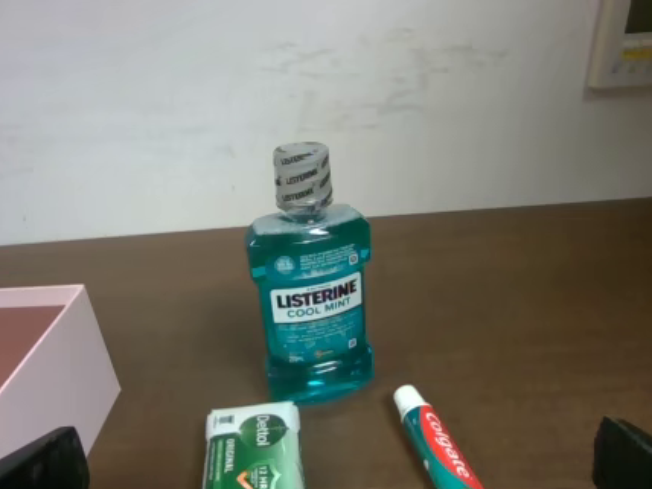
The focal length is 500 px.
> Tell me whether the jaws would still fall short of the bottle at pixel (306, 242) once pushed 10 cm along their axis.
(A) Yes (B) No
(A)
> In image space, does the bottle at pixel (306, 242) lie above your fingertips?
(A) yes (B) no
(A)
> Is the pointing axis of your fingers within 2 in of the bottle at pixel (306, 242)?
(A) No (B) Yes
(B)
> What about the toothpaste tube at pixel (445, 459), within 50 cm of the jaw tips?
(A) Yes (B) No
(A)
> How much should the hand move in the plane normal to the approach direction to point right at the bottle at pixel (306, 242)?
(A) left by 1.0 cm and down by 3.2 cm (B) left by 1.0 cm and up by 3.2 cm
(A)
